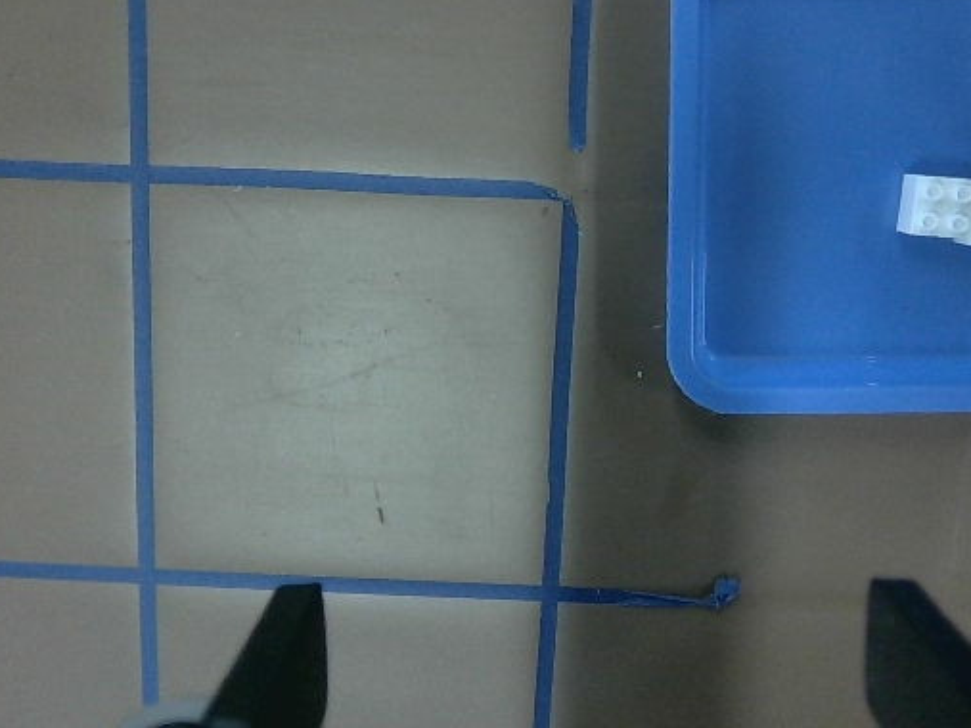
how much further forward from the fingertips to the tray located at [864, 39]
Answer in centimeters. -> 34.1
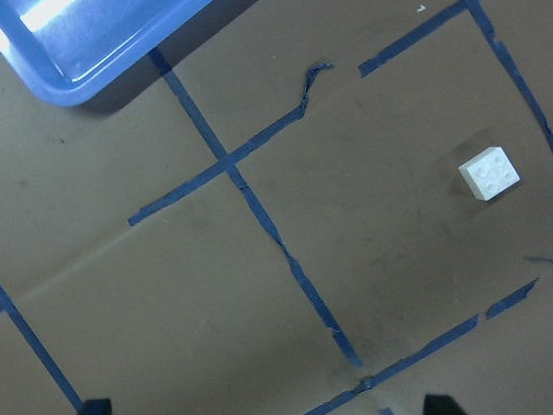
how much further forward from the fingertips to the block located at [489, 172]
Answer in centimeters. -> 26.0
